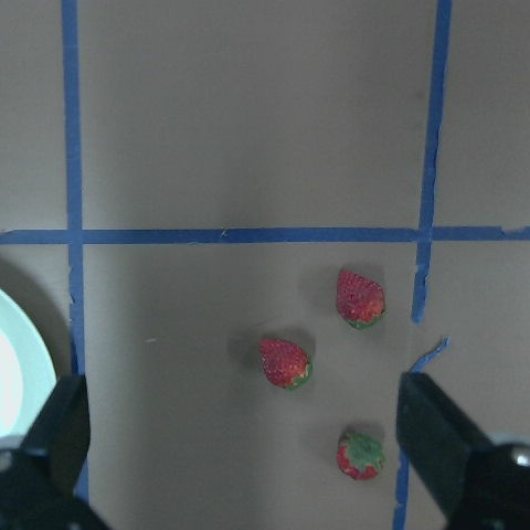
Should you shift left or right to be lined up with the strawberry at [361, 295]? To line up with the strawberry at [361, 295], the gripper must shift right.
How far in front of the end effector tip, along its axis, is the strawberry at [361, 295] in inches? Ignoring sideways offset, the strawberry at [361, 295] is ahead of the fingertips along the approach axis by 7.0 inches.
